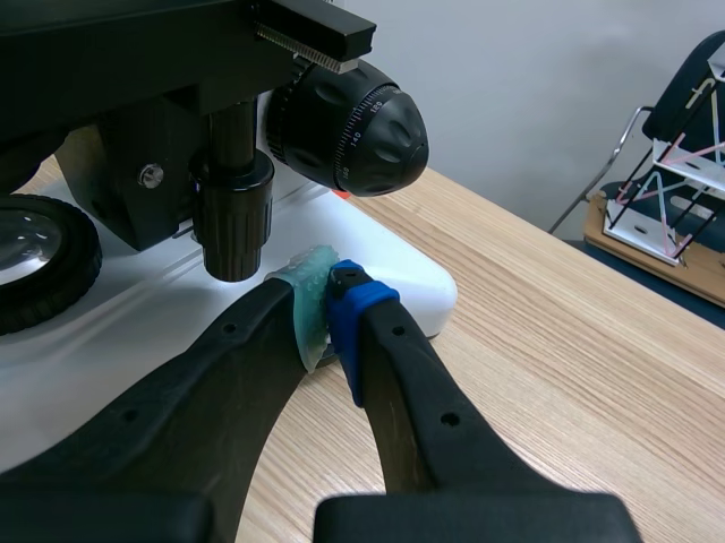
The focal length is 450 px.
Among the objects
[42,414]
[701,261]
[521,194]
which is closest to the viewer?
[42,414]

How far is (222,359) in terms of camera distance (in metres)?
0.081

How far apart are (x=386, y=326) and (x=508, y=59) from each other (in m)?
1.129

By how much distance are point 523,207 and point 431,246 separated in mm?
1061

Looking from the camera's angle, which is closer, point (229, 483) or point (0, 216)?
point (229, 483)

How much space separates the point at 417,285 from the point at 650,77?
3.538 ft

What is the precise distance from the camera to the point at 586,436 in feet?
0.831

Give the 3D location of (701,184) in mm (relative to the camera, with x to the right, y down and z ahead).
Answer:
(687, -175, 904)

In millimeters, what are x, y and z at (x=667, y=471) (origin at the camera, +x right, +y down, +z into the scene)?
(169, 115, 248)

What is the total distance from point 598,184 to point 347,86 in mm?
1208

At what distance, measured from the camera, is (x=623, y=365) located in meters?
0.297

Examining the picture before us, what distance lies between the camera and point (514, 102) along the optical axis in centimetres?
111.3

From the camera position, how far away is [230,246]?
156 millimetres

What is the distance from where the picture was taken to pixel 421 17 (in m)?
1.027

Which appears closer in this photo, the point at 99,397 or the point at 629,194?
the point at 99,397

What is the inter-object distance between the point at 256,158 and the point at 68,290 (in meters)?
0.086

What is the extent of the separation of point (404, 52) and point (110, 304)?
109.3 cm

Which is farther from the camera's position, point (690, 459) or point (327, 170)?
point (690, 459)

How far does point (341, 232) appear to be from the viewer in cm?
24.9

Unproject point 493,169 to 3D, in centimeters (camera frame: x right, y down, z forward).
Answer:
(34.9, -28.3, 124.9)

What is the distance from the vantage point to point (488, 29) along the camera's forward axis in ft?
3.318

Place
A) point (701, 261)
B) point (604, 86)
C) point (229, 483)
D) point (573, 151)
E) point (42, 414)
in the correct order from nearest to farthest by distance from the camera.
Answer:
point (229, 483) < point (42, 414) < point (701, 261) < point (604, 86) < point (573, 151)

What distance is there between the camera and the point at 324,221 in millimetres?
249
